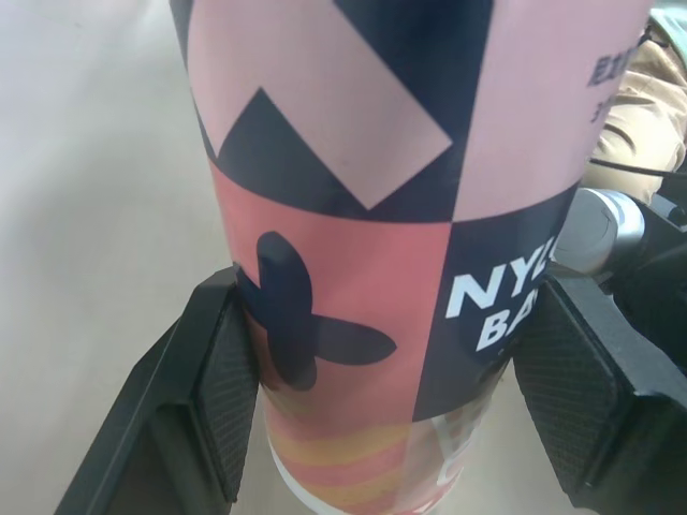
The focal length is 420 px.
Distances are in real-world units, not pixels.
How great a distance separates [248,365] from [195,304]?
0.58 inches

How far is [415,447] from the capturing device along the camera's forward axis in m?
0.08

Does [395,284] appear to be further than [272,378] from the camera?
No

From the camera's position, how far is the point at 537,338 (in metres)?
0.07

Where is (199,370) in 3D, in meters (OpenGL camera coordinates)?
(-0.021, -0.016, -0.060)

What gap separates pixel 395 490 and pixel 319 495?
0.057 feet

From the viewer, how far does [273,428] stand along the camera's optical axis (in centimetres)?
9.0

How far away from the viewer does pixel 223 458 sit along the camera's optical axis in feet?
0.21

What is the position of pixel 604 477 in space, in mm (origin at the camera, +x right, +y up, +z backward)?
(39, -33, -62)

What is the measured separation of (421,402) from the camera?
0.222 ft

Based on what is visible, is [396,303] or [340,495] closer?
[396,303]

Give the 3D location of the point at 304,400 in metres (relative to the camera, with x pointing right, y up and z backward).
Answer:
(-0.007, -0.025, -0.073)

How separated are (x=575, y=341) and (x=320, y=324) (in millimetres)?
39

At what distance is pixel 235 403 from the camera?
0.07 meters

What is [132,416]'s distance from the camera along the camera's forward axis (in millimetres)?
57

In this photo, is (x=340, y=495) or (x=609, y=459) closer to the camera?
(x=609, y=459)

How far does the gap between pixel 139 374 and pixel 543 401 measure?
6.7 cm

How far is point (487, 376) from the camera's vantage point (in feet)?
0.23

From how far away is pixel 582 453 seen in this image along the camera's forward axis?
6.5cm

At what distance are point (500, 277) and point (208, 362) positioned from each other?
0.04 metres
